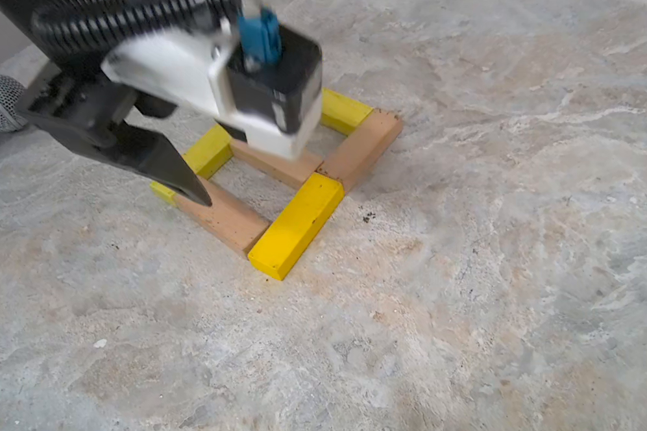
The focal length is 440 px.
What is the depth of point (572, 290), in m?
0.31
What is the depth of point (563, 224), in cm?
33.5
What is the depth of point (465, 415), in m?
0.27
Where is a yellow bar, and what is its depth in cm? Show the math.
Position in the image: (289, 235)
Opposite edges: (262, 270), (331, 179)
Apparent span = sqrt((331 - 262)^2 + (270 - 179)^2) = 114 px
Real span: about 9.2 cm
Distance = focal length * real span / apparent span = 440 * 9.2 / 114 = 35.5 cm
